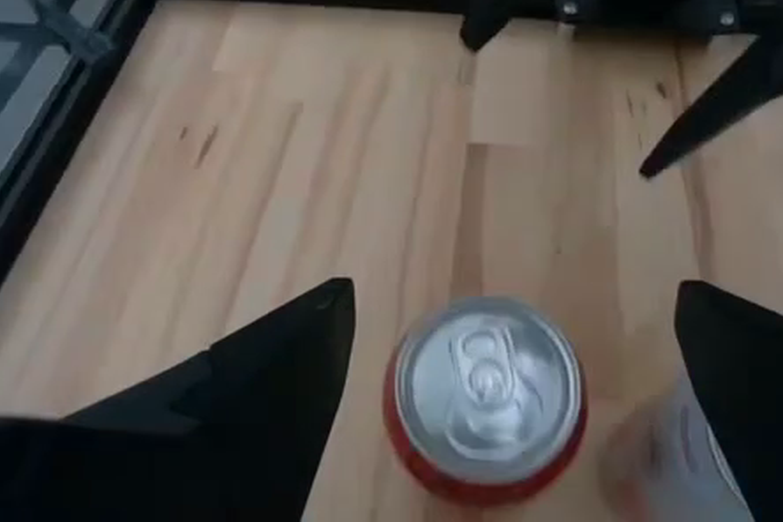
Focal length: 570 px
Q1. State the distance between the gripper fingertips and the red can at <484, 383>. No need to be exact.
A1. 0.07 metres

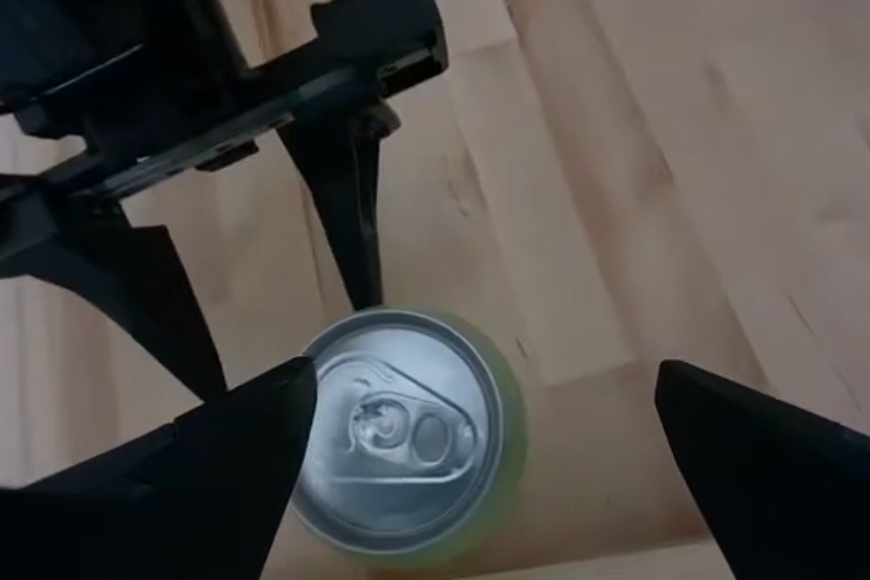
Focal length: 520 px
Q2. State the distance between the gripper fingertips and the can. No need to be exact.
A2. 0.02 metres

